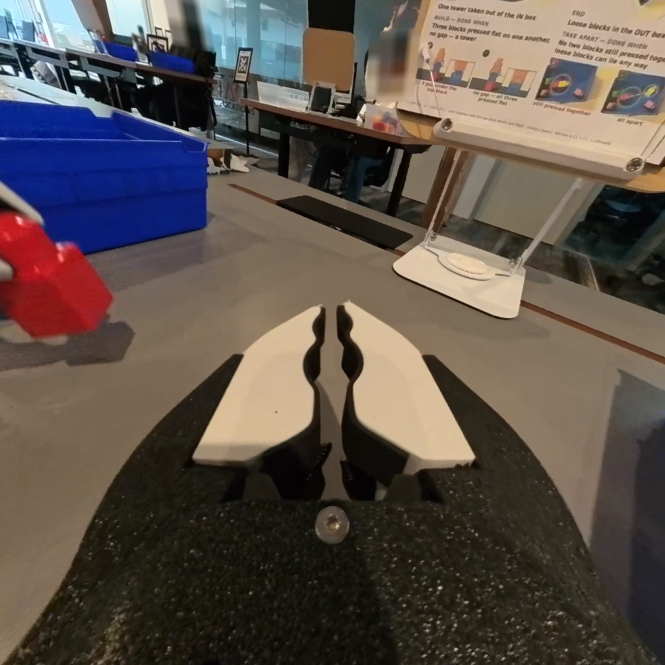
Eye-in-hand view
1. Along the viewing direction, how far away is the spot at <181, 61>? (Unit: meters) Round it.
about 2.5 m
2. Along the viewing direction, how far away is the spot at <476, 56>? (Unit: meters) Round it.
about 0.3 m
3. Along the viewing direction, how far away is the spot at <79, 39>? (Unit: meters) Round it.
about 3.9 m
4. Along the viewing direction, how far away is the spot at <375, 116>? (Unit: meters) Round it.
about 1.6 m
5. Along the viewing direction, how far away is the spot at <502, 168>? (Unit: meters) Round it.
about 3.0 m
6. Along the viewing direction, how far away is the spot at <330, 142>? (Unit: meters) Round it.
about 1.7 m
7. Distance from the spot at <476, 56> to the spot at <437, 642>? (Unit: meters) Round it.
about 0.5 m
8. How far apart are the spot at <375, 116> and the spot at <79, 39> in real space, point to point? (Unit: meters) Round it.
about 5.2 m
